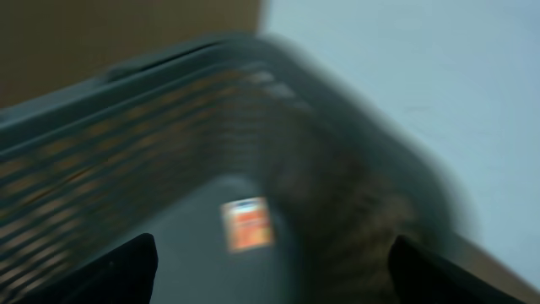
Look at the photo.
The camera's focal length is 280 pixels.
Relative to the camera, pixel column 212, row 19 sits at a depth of 47.9 cm.
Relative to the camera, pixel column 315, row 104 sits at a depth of 29.6 cm.
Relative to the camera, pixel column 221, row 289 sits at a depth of 37.5 cm.
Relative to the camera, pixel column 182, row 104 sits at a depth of 30.6 cm.
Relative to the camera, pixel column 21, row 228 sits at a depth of 26.2 cm.
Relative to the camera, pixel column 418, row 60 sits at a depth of 38.7 cm.
